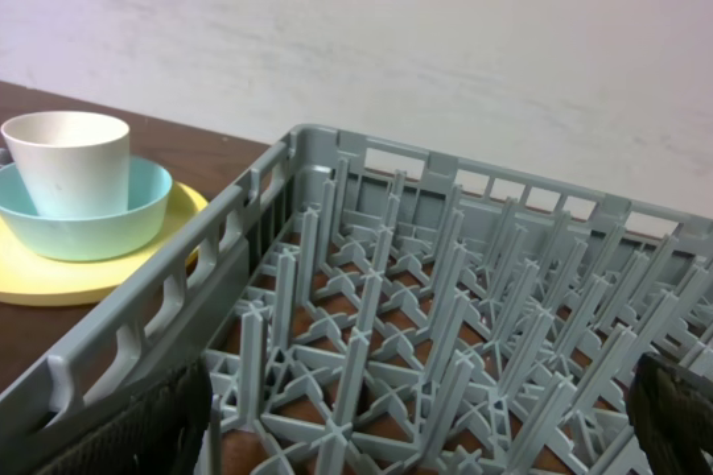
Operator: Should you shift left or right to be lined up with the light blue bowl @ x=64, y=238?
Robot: Left
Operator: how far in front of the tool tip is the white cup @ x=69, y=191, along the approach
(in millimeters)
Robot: 224 millimeters
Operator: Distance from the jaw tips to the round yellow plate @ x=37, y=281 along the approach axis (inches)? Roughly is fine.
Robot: 7 inches
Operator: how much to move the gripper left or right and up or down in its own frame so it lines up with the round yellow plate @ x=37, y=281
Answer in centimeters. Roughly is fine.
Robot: 27 centimeters to the left and 8 centimeters down
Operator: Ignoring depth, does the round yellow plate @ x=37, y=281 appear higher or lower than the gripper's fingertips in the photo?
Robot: Higher
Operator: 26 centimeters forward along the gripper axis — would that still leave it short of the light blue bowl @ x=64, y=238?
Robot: No
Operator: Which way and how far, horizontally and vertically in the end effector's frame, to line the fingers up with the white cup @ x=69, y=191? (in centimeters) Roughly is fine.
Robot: 26 centimeters to the left and 3 centimeters down
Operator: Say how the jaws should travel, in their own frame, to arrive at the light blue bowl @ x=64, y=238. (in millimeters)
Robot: 248 millimeters to the left, 55 millimeters down and 198 millimeters forward
